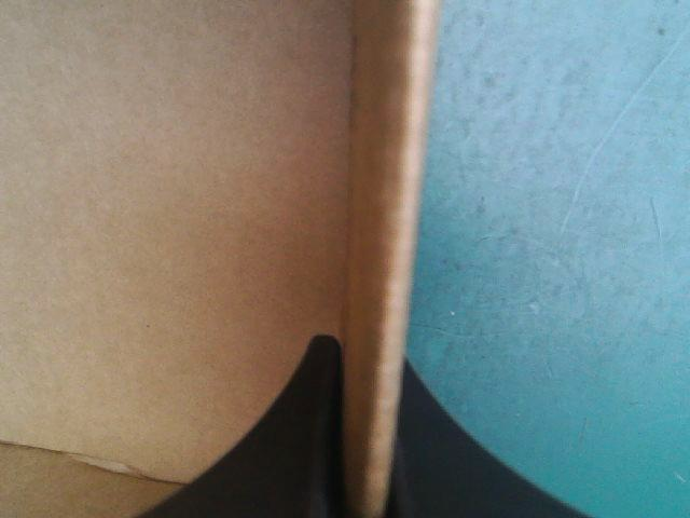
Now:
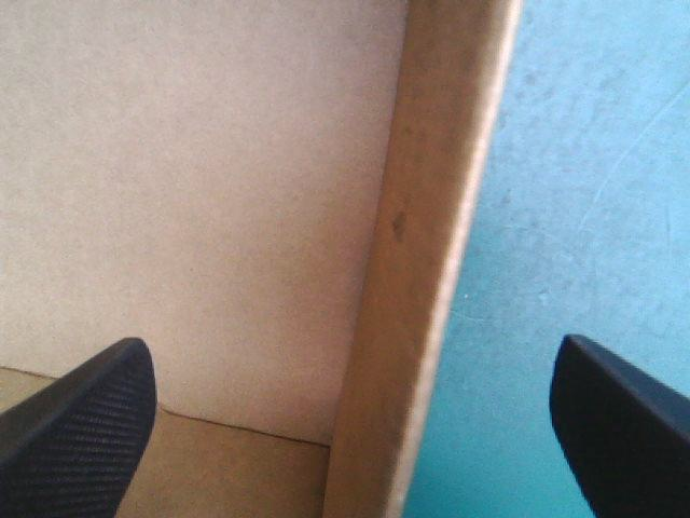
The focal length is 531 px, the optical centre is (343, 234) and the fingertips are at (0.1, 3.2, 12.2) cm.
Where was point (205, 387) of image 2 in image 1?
[179, 450]
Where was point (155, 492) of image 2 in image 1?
out of view
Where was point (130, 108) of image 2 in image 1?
[58, 157]
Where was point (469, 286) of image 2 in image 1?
[454, 303]
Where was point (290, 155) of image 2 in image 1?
[241, 195]
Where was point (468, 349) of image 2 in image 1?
[463, 368]
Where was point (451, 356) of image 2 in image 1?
[447, 378]
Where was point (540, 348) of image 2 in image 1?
[538, 359]
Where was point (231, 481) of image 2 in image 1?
out of view
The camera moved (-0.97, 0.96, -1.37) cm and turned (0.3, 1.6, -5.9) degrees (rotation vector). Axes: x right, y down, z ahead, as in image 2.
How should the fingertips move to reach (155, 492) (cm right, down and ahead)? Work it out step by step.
Same point in image 1: out of view, so can't triangulate
Depth ≈ 17.2 cm
Right of the camera = (x - centre x) · depth / focal length = (155 - 343) · 17.2 / 531 = -6.1 cm
Down from the camera = (y - centre y) · depth / focal length = (492 - 234) · 17.2 / 531 = 8.4 cm
Offset = (right, down, depth) - fingertips = (-6.1, 8.4, 17.2) - (0.1, 3.2, 12.2) = (-6.2, 5.2, 5.0) cm
Between the fingers? no
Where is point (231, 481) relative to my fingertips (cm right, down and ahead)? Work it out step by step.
Same point in image 1: out of view, so can't triangulate
Depth ≈ 18.0 cm
Right of the camera = (x - centre x) · depth / focal length = (231 - 343) · 18.0 / 531 = -3.8 cm
Down from the camera = (y - centre y) · depth / focal length = (481 - 234) · 18.0 / 531 = 8.4 cm
Offset = (right, down, depth) - fingertips = (-3.8, 8.4, 18.0) - (0.1, 3.2, 12.2) = (-3.9, 5.2, 5.8) cm
Between the fingers? no
